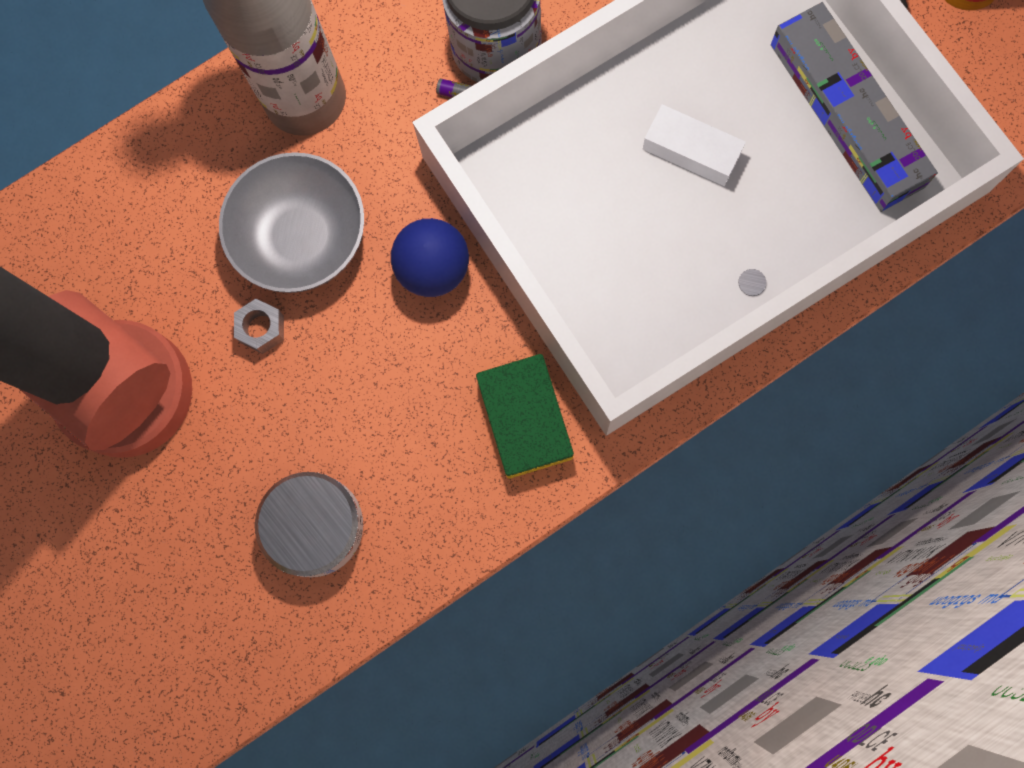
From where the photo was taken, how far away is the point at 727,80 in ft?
3.347

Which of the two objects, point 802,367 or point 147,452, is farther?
point 802,367

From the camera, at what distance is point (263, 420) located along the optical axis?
977mm

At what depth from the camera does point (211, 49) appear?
192.5cm

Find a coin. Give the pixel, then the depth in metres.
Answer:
[752,282], 0.980 metres

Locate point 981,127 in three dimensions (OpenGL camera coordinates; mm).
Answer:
(383, 209, -927)

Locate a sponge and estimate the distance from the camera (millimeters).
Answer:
[525,416], 944 millimeters

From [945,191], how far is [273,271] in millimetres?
567

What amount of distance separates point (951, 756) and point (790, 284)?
58.5cm

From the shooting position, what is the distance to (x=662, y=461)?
1758 mm

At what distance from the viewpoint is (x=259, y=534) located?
36.31 inches

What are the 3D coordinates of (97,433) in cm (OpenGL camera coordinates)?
(-31.8, -3.8, -87.2)

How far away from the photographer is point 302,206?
39.76 inches

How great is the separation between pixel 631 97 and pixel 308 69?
0.289m

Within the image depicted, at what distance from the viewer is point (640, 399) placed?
2.928 ft

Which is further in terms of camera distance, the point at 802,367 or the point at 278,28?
the point at 802,367

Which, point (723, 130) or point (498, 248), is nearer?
point (498, 248)

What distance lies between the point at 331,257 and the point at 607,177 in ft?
0.833

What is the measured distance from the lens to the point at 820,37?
0.986 metres
